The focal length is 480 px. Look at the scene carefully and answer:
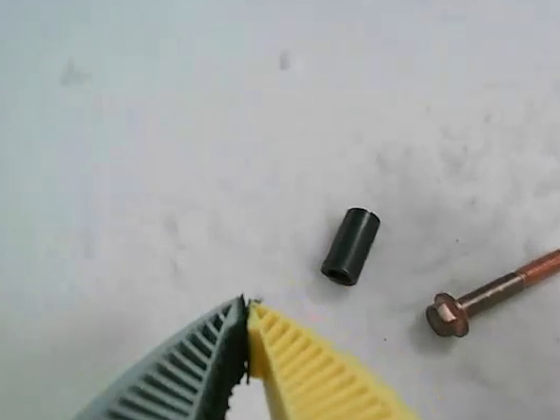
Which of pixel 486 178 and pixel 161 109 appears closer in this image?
pixel 486 178

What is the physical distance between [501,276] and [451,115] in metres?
0.092

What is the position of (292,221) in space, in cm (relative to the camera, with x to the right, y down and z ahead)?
(0.6, 0.5, 23.5)

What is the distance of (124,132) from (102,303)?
0.323 ft

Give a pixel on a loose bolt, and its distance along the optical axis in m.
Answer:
(496, 294), 0.202 m

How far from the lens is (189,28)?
0.997 feet

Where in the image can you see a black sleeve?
[350,246]

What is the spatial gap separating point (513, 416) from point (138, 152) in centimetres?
21.5

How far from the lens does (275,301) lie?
21.7 cm

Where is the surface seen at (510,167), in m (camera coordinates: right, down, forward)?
(0.116, -0.022, 0.242)

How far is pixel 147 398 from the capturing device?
0.286ft

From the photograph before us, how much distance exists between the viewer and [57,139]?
268mm

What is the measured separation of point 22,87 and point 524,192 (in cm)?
28.6

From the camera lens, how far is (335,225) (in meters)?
0.233

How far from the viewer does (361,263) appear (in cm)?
21.4

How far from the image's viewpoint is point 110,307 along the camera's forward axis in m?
0.220

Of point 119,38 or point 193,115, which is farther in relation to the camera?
point 119,38

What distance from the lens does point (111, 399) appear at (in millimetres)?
86

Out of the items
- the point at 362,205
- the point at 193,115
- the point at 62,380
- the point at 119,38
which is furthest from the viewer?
the point at 119,38
